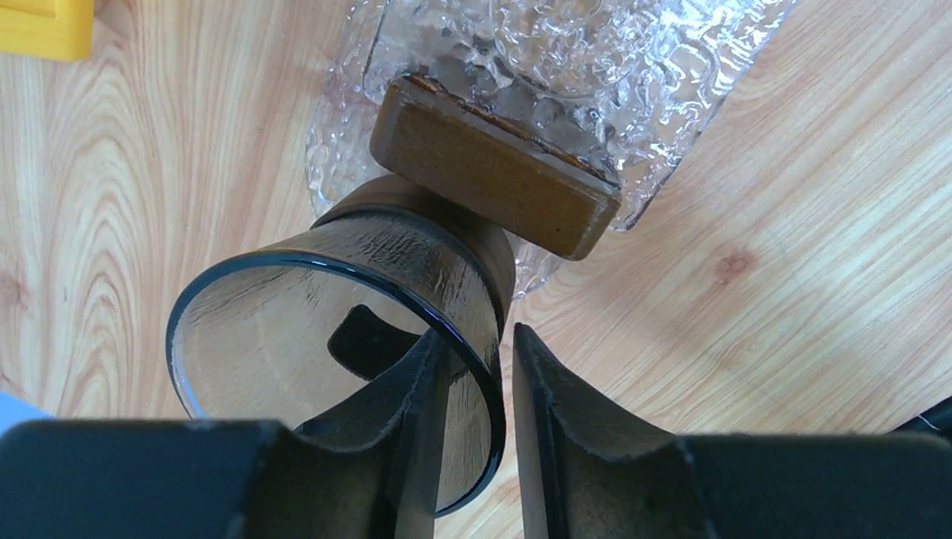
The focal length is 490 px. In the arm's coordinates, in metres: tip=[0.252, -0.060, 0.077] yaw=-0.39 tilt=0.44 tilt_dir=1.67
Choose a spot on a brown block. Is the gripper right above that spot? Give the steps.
Brown block: pixel (457, 151)
Spot straight below the gripper: (515, 242)
Gap right in the image ≈ -0.003 m
Gap up in the image ≈ 0.059 m
Image right, in the arm's axes = (cos(yaw), sin(yaw)) = (cos(-0.39), sin(-0.39)) = (0.925, -0.380)
Image up, in the arm's axes = (-sin(yaw), cos(yaw)) = (0.380, 0.925)
Move = gap right × image right + gap up × image up = -0.003 × (0.925, -0.380) + 0.059 × (0.380, 0.925) = (0.020, 0.056) m
Target = tip + move = (0.252, -0.060) + (0.020, 0.056) = (0.272, -0.004) m
Length of the move = √(0.020² + 0.056²) = 0.059 m
Lined up (within 0.02 m)? 0.059 ≥ 0.02, so no
